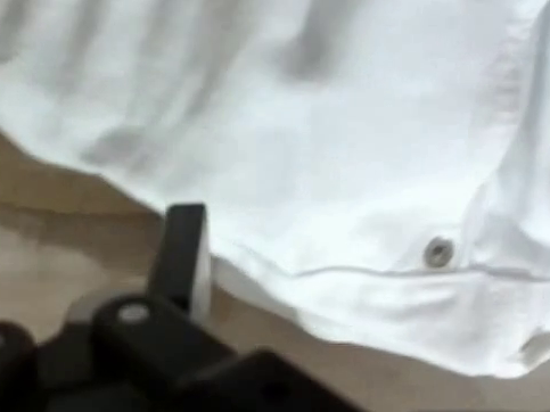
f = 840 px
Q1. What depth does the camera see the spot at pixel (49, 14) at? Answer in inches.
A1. 8.6

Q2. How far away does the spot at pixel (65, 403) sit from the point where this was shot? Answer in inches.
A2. 4.4

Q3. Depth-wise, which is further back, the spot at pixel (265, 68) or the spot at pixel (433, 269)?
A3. spot at pixel (433, 269)

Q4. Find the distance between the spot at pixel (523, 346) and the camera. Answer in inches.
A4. 10.3

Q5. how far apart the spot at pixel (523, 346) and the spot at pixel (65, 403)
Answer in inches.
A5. 7.2

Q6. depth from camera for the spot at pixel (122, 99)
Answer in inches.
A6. 8.8

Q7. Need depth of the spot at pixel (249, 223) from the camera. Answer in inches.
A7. 9.3

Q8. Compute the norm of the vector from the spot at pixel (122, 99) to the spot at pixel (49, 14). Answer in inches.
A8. 1.2

